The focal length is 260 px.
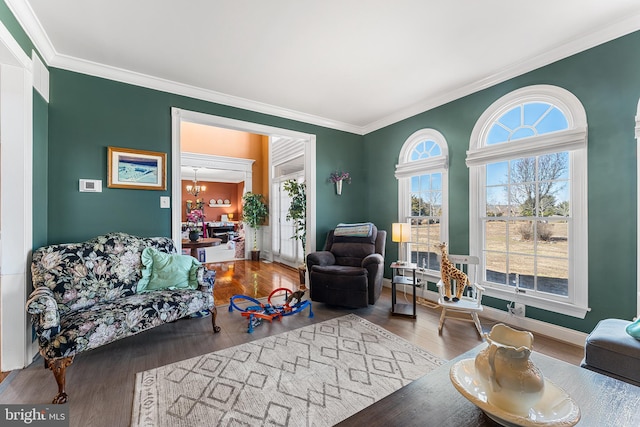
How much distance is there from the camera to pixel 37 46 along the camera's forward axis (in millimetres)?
2344

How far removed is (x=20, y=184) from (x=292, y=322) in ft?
8.73

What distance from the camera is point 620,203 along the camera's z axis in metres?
2.27

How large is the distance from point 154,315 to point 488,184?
3.77 meters

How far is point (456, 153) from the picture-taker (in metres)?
3.45

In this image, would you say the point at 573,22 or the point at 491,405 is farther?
the point at 573,22

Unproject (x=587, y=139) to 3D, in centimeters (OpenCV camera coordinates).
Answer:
(248, -69, 244)

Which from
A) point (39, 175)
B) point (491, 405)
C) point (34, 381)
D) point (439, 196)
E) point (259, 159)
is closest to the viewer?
point (491, 405)

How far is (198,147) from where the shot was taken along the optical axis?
6484mm

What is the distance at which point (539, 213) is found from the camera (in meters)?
2.79

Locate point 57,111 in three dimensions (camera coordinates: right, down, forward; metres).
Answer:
(-2.66, -1.03, 2.67)

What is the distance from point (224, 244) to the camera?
22.4 ft

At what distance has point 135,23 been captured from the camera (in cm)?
224

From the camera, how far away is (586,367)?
1621 mm

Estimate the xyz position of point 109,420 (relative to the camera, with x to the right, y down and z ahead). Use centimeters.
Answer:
(-122, 120, 153)

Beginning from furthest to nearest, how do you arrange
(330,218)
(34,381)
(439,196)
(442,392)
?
(330,218) → (439,196) → (34,381) → (442,392)

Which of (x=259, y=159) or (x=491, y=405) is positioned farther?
(x=259, y=159)

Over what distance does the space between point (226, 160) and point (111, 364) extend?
536 cm

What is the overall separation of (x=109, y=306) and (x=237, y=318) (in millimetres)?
1270

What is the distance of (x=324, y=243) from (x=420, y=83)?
8.83 ft

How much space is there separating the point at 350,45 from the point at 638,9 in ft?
7.46

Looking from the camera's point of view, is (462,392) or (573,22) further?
(573,22)

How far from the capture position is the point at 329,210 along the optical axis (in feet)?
14.9
